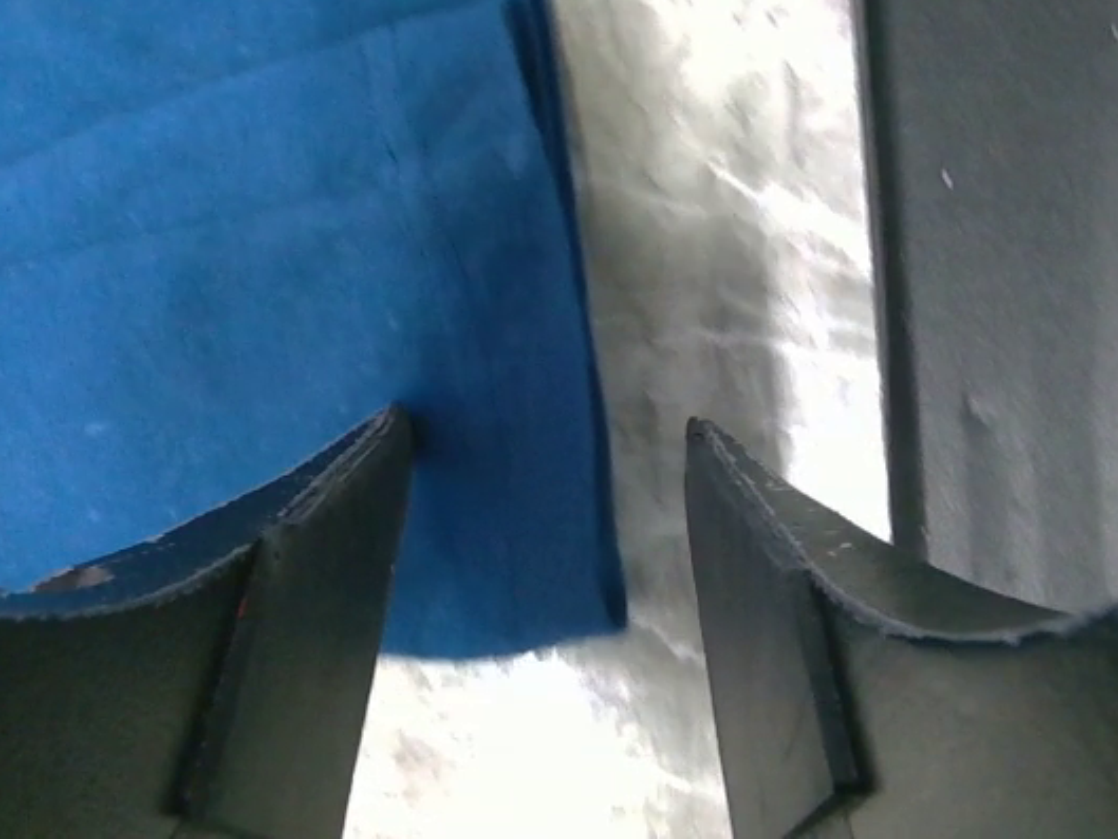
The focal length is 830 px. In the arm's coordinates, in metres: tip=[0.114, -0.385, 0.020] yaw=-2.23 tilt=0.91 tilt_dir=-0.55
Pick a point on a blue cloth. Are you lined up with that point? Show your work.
Blue cloth: at (239, 193)
Spot straight below the gripper: (550, 432)
Error right in the image ≈ -0.060 m
Error up in the image ≈ 0.045 m
Image right, in the arm's axes = (cos(yaw), sin(yaw)) = (cos(-2.23), sin(-2.23)) = (-0.612, -0.790)
Image up, in the arm's axes = (-sin(yaw), cos(yaw)) = (0.790, -0.612)
Move = error right × image right + error up × image up = -0.060 × (-0.612, -0.790) + 0.045 × (0.790, -0.612) = (0.072, 0.020) m
Goal = tip + move = (0.114, -0.385) + (0.072, 0.020) = (0.186, -0.365) m
Distance to move = √(0.072² + 0.020²) = 0.075 m
Lined up (within 0.02 m)? 0.075 ≥ 0.02, so no
